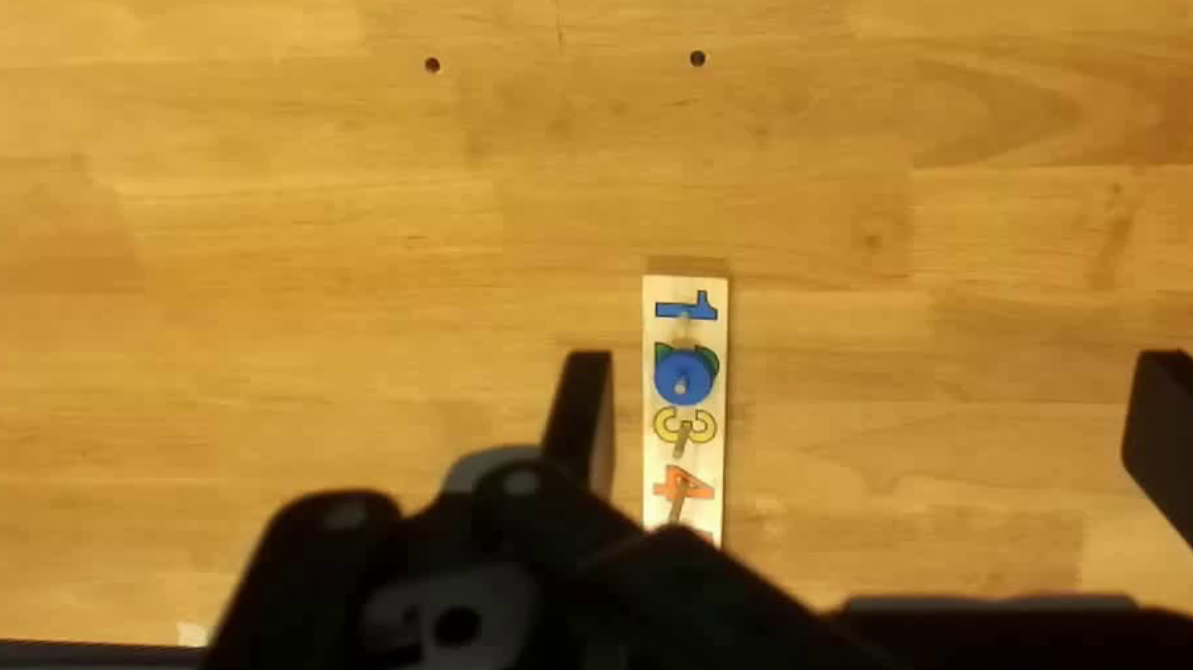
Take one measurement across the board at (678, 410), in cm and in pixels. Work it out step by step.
True span: about 5.5 cm
Edge pixels: (643, 410), (726, 410)
Span in pixels = 726 - 643 = 83 px
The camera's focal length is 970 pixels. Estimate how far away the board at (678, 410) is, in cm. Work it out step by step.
Distance from the camera = focal length * true span / span in pixels = 970 * 5.5 / 83 = 64.3 cm
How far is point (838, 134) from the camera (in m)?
0.564
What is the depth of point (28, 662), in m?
0.810
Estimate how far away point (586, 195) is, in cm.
59.8
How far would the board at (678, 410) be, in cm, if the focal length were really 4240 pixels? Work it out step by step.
Distance from the camera = focal length * true span / span in pixels = 4240 * 5.5 / 83 = 281.0 cm
